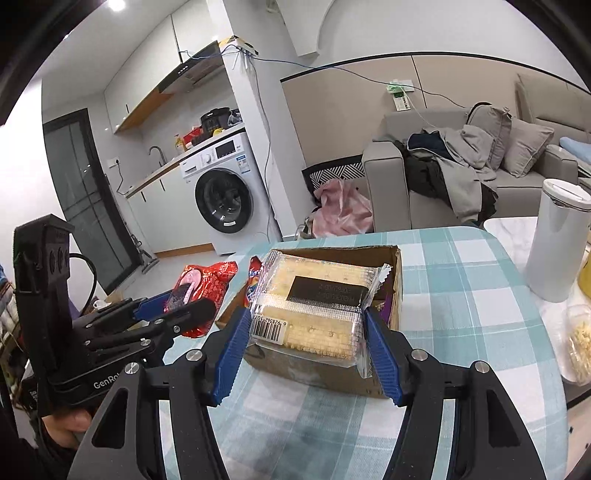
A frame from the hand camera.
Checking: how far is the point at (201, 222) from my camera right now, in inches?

80.6

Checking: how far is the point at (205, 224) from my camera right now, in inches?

80.7

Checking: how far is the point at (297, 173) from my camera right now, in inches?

72.0

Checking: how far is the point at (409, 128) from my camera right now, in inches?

58.0

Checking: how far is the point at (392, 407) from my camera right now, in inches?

8.9

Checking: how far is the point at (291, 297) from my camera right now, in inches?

4.9

